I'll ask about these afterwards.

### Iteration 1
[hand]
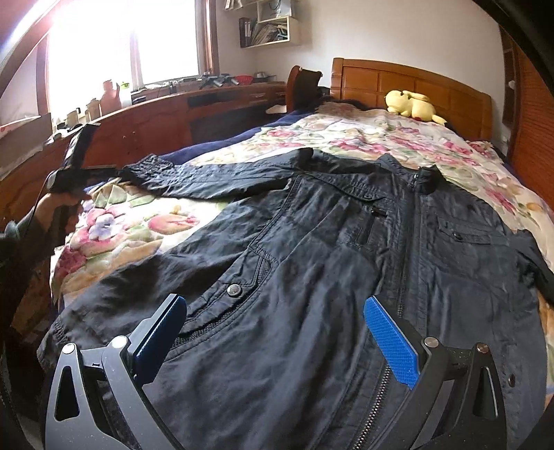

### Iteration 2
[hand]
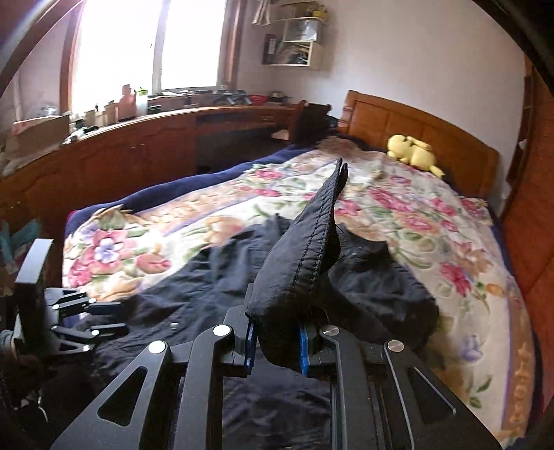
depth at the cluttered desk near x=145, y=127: 869 millimeters.
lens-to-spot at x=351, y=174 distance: 1042 millimeters.
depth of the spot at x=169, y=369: 55 millimeters.

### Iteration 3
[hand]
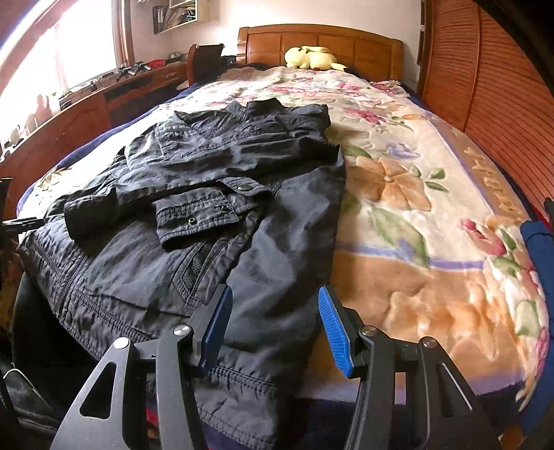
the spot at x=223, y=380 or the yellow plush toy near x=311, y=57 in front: The spot at x=223, y=380.

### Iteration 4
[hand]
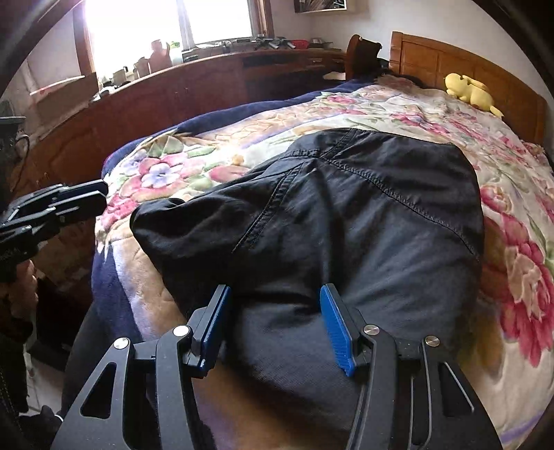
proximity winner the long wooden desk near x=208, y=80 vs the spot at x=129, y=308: The spot at x=129, y=308.
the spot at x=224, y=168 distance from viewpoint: 327 millimeters.
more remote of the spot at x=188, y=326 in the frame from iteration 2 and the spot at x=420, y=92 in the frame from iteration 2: The spot at x=420, y=92 in the frame from iteration 2.
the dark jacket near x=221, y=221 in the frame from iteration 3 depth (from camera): 215 millimeters.
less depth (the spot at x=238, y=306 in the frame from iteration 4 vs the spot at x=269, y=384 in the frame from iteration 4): The spot at x=269, y=384 in the frame from iteration 4.
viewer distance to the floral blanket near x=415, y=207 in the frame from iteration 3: 277 millimeters.
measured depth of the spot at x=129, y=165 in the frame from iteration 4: 328 millimeters.
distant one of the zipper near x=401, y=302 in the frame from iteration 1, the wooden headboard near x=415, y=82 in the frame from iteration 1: The wooden headboard.
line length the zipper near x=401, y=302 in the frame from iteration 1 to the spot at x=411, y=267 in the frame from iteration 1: 65 millimeters.
